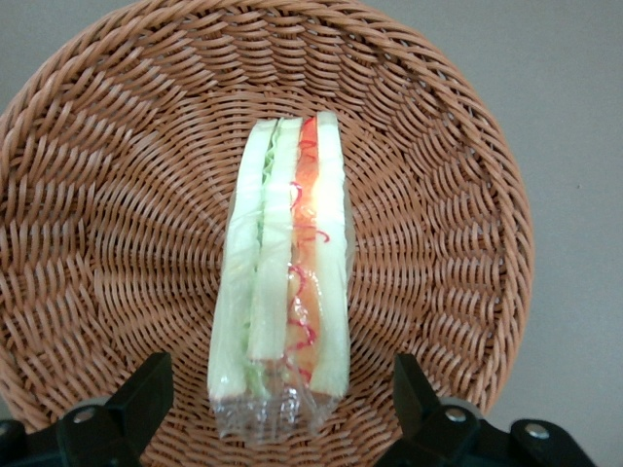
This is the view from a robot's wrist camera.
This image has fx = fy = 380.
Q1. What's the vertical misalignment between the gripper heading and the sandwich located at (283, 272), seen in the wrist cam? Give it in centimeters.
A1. 4.4 centimeters up

